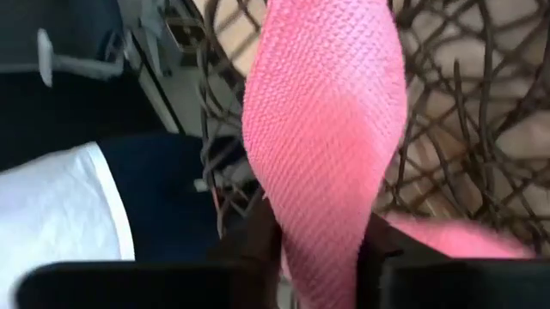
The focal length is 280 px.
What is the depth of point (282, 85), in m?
0.08
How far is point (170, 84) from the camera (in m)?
2.16
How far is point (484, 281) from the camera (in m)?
0.04
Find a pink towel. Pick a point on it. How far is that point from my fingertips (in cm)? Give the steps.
Where the fingertips would meet: at (307, 203), depth ≈ 10.9 cm
Pink towel: at (322, 232), depth ≈ 7.9 cm
Ahead = object depth - fingertip depth = 7.9 - 10.9 = -3.0 cm
Right of the fingertips ≈ 0.1 cm
Down from the fingertips ≈ 0.3 cm
Straight-line distance = √(ahead² + right² + down²) = √((-3.0)² + 0.1² + 0.3²) = 3.0 cm
